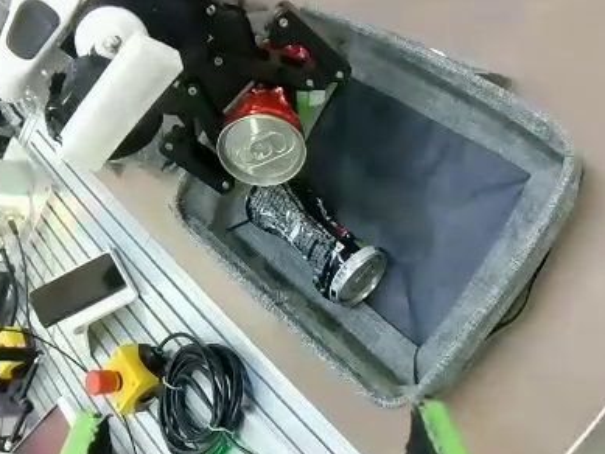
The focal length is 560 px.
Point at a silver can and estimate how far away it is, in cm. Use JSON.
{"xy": [314, 243], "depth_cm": 45.4}
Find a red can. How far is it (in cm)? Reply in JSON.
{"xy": [263, 142], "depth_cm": 33.0}
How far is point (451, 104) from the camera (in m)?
0.427
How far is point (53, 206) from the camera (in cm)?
104.1
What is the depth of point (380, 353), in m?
0.442
